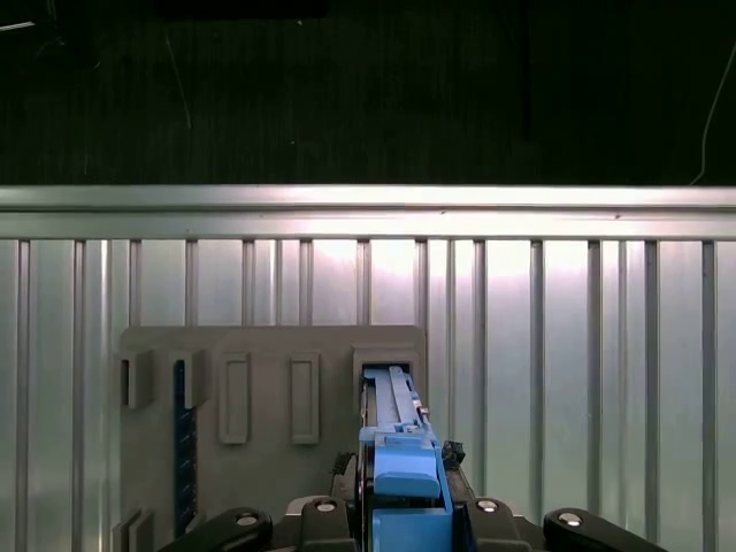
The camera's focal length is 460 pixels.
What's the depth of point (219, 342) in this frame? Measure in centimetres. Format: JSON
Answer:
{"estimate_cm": 30.2}
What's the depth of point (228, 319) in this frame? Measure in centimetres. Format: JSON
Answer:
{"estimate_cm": 31.2}
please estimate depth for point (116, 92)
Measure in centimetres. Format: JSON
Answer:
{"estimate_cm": 111.2}
